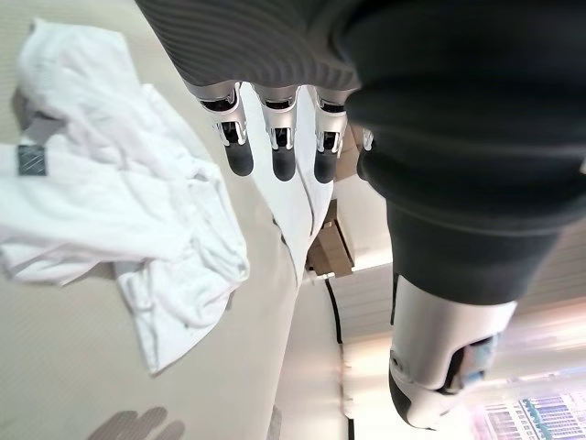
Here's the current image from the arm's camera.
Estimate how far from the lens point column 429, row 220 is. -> 5.5 cm
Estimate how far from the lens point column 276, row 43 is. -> 6.8 cm
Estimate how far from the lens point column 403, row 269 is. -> 6.7 cm
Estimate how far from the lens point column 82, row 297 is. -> 22.8 cm
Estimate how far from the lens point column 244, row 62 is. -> 7.9 cm
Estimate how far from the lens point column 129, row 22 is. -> 34.4 cm
